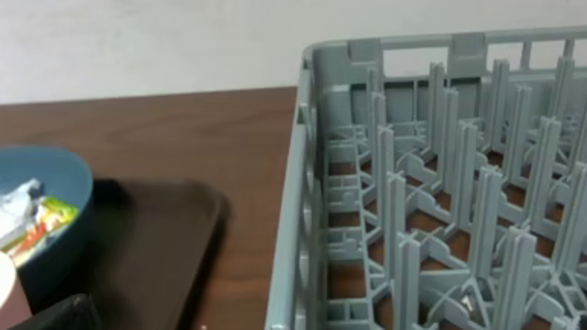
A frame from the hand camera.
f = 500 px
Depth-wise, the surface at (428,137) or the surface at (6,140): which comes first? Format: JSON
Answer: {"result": "surface at (428,137)"}
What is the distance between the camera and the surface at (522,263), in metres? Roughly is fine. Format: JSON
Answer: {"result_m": 0.23}
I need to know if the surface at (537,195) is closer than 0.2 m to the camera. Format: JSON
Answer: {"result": false}
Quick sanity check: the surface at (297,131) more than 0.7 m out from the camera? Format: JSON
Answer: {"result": false}
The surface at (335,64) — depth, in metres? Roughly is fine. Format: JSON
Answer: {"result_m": 0.45}
